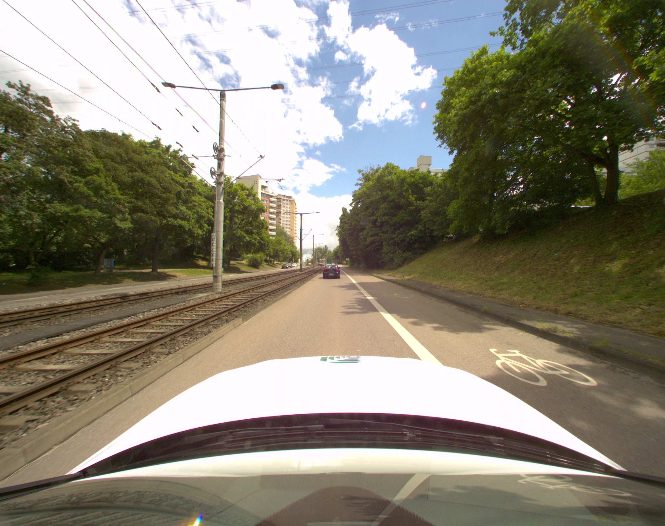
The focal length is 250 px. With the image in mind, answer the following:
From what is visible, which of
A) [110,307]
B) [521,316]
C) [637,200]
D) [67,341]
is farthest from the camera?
[637,200]

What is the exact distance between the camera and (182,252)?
4263 cm

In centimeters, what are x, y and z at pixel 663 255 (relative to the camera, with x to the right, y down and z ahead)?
(909, -16, 694)

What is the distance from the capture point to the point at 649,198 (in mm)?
10409

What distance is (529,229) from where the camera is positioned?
1569 centimetres

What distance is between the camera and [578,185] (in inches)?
570

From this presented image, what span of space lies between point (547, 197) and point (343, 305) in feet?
54.6

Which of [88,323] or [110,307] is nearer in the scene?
[88,323]

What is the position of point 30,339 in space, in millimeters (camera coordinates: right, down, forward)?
(-5968, 1492, 4840)

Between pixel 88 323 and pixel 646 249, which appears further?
pixel 646 249

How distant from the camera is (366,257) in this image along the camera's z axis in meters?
48.2

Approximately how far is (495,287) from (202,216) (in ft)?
80.0

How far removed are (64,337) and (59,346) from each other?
115 centimetres

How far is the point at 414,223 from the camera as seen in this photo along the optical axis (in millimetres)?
34310

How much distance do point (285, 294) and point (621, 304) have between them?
1090cm

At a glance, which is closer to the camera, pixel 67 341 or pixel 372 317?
pixel 67 341

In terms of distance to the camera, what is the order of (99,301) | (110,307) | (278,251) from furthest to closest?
(278,251) → (99,301) → (110,307)

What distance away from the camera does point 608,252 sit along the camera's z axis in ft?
28.5

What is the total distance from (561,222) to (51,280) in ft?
103

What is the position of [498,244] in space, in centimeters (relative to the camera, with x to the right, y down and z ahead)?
(1089, -110, 1679)

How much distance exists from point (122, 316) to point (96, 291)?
11.8 meters

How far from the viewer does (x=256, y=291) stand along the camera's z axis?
14122 mm

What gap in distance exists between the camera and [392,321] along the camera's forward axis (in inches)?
257
